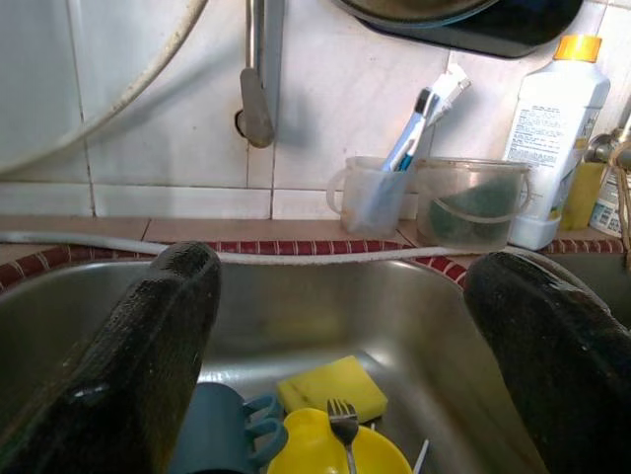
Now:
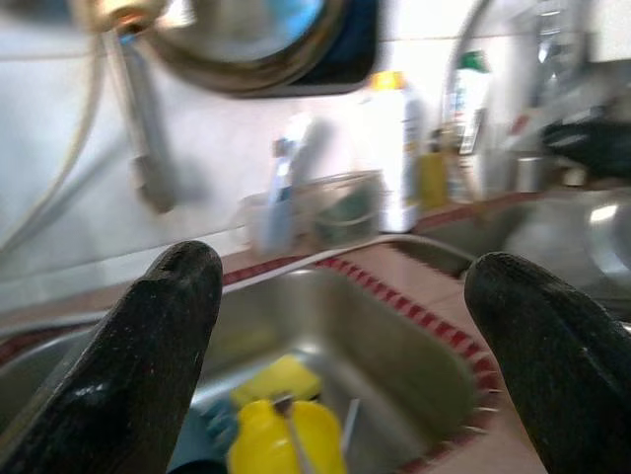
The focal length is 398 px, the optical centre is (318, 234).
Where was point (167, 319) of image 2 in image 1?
on the gripper
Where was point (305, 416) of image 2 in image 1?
[369, 448]
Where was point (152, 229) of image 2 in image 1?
[237, 166]
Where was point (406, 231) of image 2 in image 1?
[537, 250]
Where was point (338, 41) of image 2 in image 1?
out of view
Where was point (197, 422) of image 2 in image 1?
[237, 413]
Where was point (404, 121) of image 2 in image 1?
[588, 108]
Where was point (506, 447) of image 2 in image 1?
out of view
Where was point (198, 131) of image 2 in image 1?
[321, 61]
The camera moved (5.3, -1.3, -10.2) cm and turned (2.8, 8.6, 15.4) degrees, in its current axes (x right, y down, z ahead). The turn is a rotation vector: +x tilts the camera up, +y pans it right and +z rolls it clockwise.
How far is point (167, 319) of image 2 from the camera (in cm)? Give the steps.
Match in image 1: it moves with the camera, so can't triangulate
Depth ≈ 6.8 cm
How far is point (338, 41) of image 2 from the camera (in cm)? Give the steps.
Match in image 1: out of view, so can't triangulate
Depth ≈ 52.5 cm
